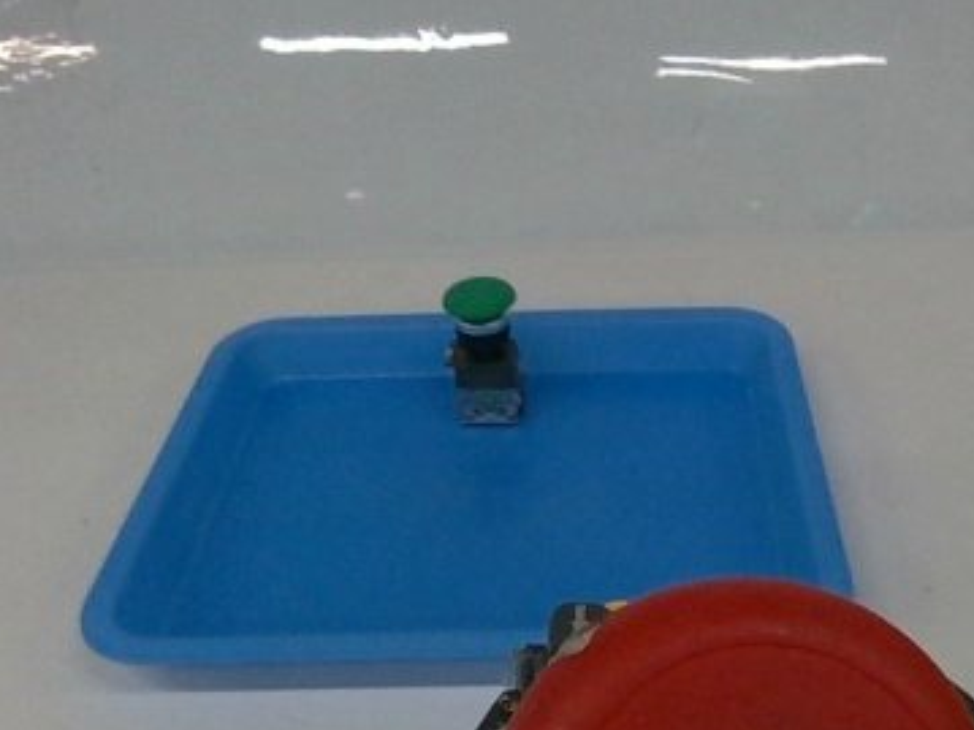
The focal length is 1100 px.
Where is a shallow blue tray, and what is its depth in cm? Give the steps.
Location: (324, 519)
Edge pixels: (133, 507), (825, 486)
Span in the image = √((825 − 133)² + (507 − 486)²) = 692 px
Actual span ≈ 32.3 cm
Distance = focal length × actual span ÷ span in the image = 1100 × 32.3 ÷ 692 = 51.3 cm
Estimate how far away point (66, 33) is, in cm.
71.7
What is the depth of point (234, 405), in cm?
59.5
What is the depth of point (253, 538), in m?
0.530
